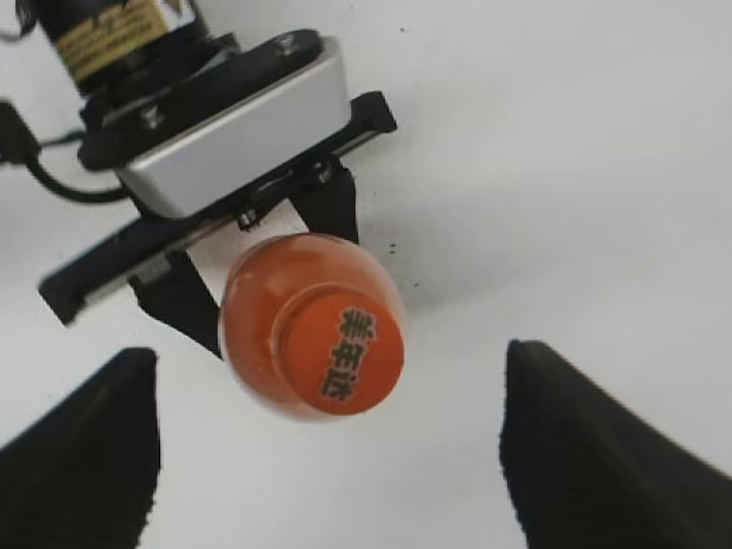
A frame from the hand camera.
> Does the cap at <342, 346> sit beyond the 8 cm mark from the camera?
Yes
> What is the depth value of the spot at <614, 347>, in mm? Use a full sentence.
The estimated depth of the spot at <614, 347> from the camera is 435 mm.
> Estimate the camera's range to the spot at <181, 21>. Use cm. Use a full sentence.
From the lens, the spot at <181, 21> is about 25 cm away.
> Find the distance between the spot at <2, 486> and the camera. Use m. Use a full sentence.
The spot at <2, 486> is at a depth of 0.08 m.
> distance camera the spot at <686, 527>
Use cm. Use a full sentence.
The spot at <686, 527> sits 7 cm from the camera.
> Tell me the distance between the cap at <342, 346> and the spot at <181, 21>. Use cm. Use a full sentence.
distance from the cap at <342, 346> to the spot at <181, 21> is roughly 15 cm
